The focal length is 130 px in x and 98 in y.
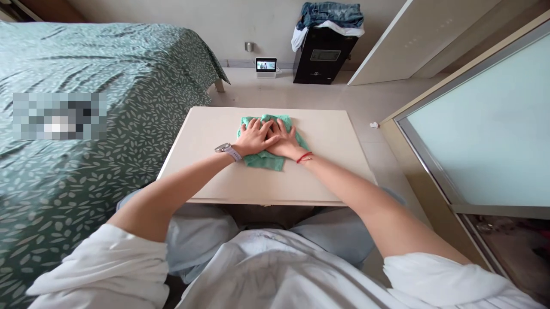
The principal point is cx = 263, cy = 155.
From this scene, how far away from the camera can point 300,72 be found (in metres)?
1.26

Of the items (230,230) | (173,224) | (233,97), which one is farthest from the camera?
(233,97)

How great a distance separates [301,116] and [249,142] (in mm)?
245

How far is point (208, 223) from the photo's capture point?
37.0cm

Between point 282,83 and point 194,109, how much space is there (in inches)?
53.03

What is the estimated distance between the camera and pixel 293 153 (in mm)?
324

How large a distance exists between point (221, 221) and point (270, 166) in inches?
10.67

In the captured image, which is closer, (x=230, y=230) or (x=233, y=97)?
(x=230, y=230)

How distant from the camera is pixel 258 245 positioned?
1.096ft

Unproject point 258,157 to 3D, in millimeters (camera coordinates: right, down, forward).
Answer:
(-14, 6, 347)

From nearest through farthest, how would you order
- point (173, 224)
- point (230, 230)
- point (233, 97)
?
point (173, 224) < point (230, 230) < point (233, 97)

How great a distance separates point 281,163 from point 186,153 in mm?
267

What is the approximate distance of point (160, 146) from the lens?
539 mm

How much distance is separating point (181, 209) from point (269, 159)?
0.36 meters

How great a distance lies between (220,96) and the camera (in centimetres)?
131.1

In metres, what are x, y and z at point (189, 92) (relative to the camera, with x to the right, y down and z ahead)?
(-0.407, -0.461, 0.728)

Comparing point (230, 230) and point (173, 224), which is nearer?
point (173, 224)

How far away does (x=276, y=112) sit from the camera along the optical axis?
18.17 inches

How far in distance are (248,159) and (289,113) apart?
0.882ft

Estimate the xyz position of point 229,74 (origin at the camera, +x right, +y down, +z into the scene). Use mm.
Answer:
(-366, -1155, 1428)

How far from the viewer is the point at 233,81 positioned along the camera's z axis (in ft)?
4.42

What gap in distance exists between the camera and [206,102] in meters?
0.83
